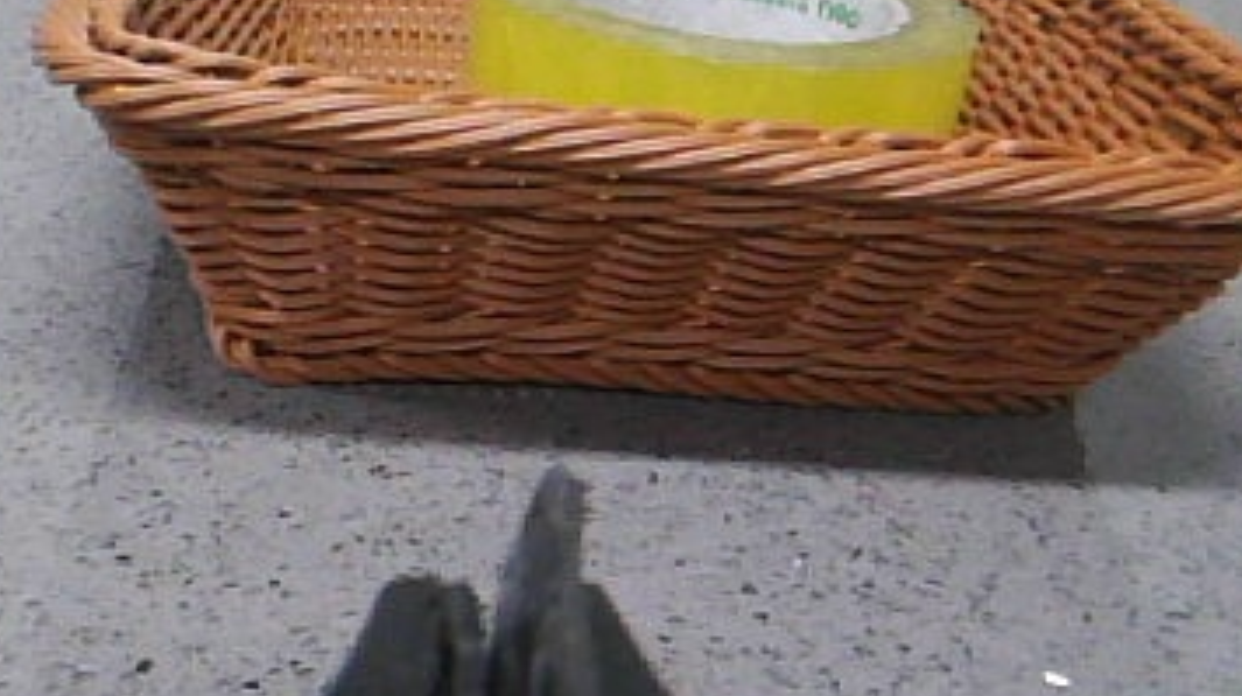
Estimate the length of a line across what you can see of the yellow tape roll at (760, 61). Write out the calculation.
True size ≈ 10.5 cm
Edge pixels: (473, 2), (974, 49)
Apparent size = √((974 − 473)² + (49 − 2)²) = 503 px
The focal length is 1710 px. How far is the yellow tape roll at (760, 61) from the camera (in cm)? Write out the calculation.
Distance = focal length × true size / apparent size = 1710 × 10.5 / 503 = 35.7 cm
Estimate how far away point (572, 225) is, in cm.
29.4
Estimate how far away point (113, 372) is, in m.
0.327
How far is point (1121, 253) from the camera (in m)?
0.299
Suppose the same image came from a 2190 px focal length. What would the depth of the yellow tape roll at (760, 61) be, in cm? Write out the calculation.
Distance = focal length × true size / apparent size = 2190 × 10.5 / 503 = 45.7 cm
